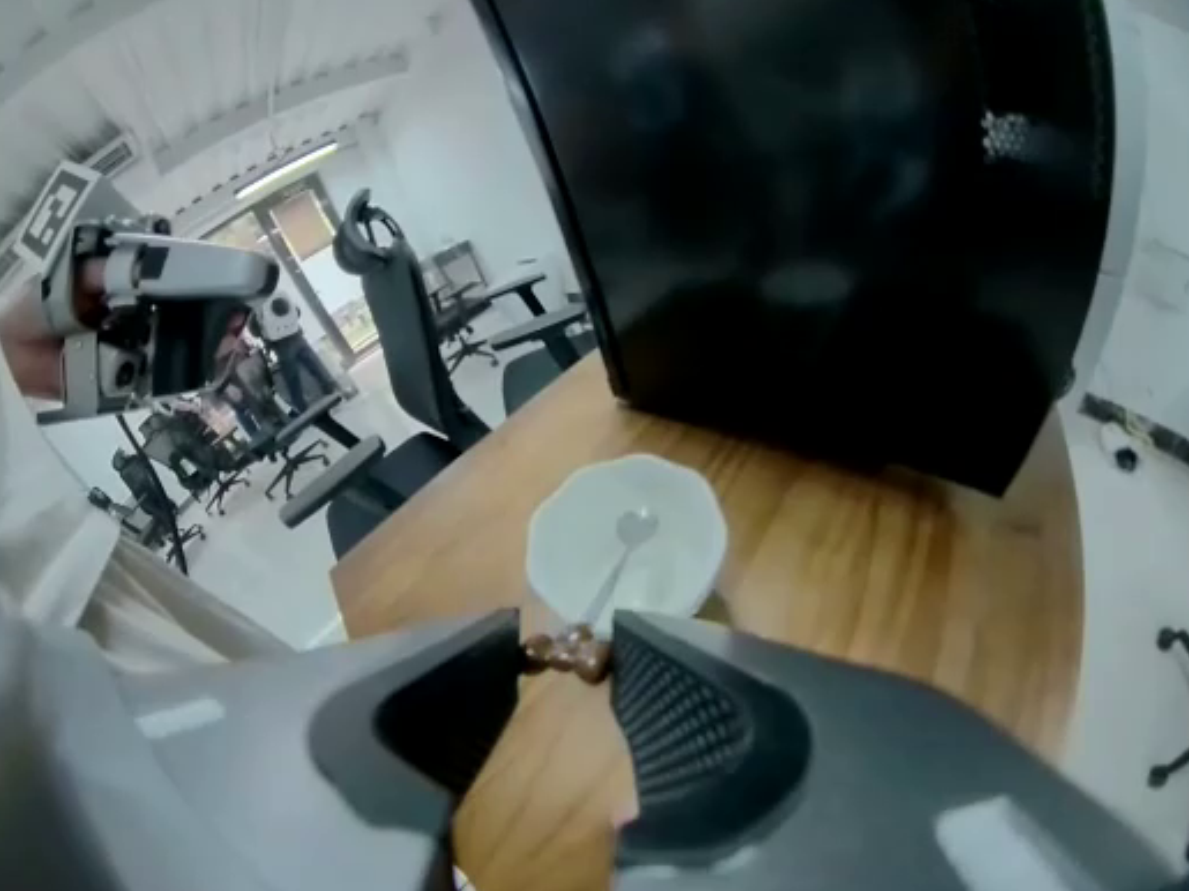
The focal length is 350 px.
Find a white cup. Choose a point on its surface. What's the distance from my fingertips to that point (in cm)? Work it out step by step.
Where the fingertips would meet: pixel (543, 608), depth ~ 10.7 cm
White cup: pixel (677, 506), depth ~ 18.4 cm
Ahead = object depth - fingertip depth = 18.4 - 10.7 = 7.7 cm
Right of the fingertips ~ 6.9 cm
Down from the fingertips ~ -1.9 cm
Distance = sqrt(ahead**2 + right**2 + down**2) = sqrt(7.7**2 + 6.9**2 + (-1.9)**2) = 10.5 cm
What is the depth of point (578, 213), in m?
0.255
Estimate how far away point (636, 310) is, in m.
0.288
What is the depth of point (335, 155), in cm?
311.2
